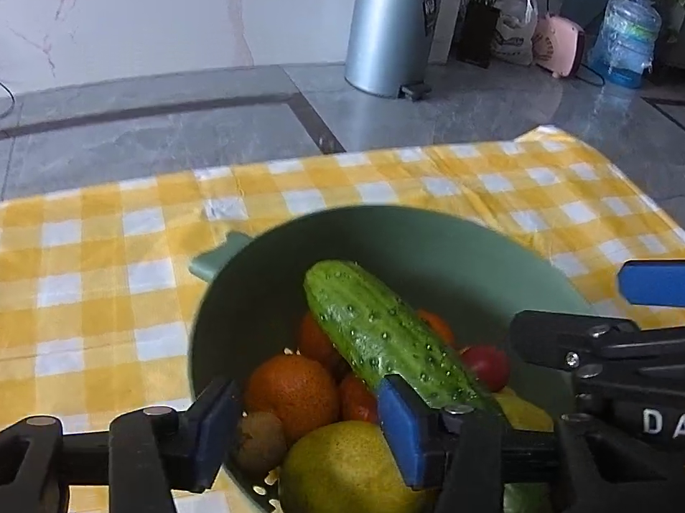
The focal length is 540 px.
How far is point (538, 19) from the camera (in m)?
1.863
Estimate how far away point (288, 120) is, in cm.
137.0
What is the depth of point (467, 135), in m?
1.429
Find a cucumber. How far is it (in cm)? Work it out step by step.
Position in the image: (374, 330)
Edge pixels: (365, 383), (424, 323)
Apparent span = √((424 - 365)² + (383 - 323)²) = 84 px
Actual span ≈ 3.6 cm
Distance from the camera = focal length · actual span / apparent span = 540 · 3.6 / 84 = 23.1 cm
